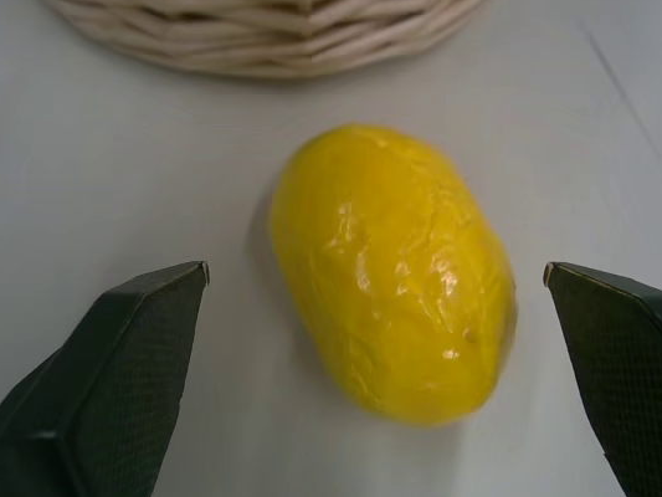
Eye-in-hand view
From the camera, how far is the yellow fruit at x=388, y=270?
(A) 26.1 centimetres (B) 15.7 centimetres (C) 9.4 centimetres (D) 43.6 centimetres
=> C
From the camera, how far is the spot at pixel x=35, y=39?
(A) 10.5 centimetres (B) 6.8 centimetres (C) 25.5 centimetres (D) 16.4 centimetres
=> D
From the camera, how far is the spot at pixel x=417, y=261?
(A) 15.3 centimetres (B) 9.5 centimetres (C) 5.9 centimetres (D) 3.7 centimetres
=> B
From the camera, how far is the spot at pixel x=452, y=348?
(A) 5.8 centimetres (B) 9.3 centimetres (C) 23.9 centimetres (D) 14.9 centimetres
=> B
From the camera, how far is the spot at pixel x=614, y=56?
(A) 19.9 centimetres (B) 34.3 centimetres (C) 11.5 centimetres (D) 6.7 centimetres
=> A
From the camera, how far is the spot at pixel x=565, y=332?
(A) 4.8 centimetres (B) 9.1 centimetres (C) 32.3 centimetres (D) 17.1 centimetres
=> B
